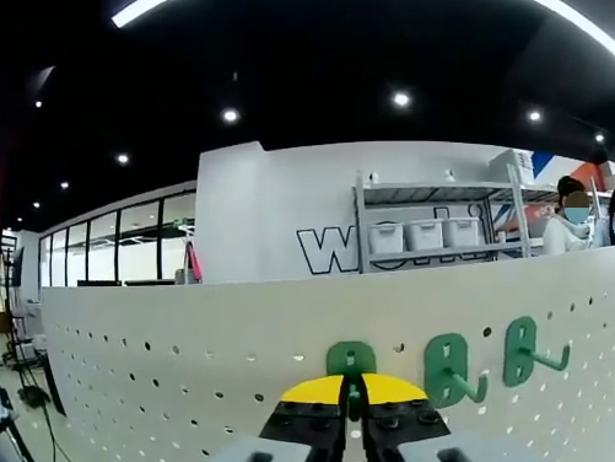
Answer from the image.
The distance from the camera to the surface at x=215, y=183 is 2.619 meters.
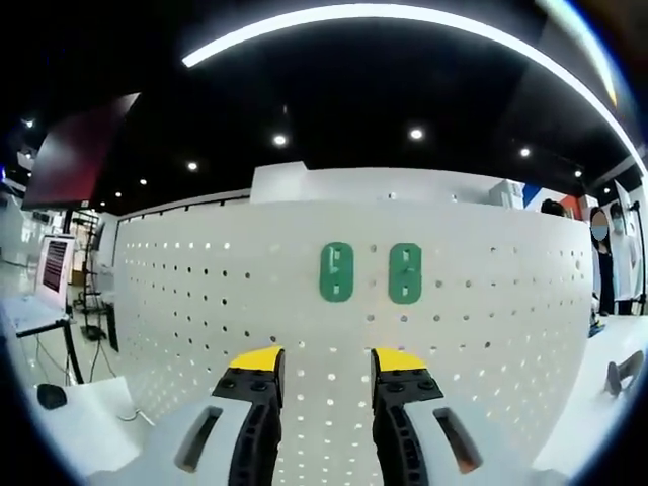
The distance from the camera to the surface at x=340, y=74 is 1.630 meters.
